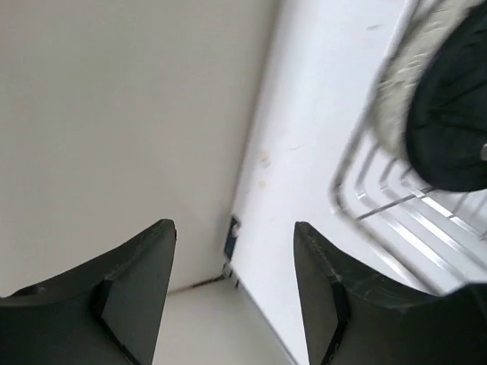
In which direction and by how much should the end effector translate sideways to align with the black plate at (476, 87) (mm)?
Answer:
144 mm right.
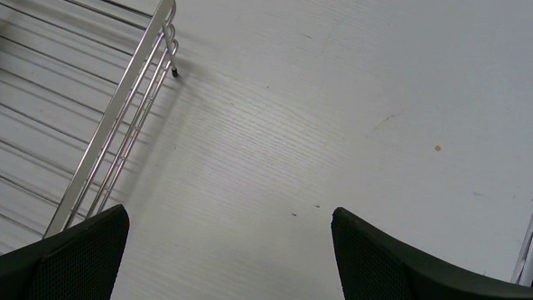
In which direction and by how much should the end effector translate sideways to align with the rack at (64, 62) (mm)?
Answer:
170 mm left.
